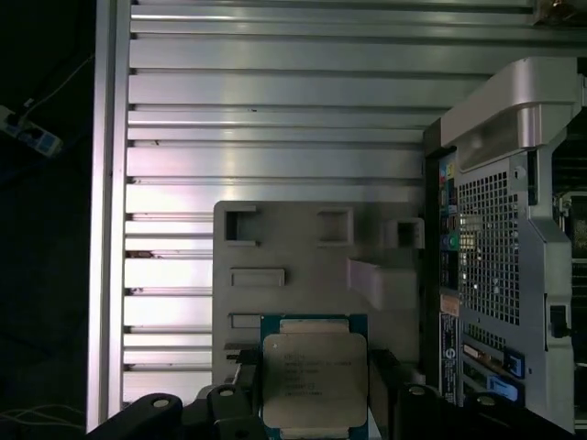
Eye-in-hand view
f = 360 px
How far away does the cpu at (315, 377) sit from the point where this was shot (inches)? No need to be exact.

6 inches

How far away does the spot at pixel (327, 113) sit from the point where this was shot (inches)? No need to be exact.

16 inches

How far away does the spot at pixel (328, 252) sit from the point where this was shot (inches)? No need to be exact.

15 inches

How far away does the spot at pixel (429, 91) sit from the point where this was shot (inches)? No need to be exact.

16 inches

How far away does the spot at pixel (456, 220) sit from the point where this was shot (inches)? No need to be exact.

13 inches

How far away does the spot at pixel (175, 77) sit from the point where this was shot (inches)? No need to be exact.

15 inches

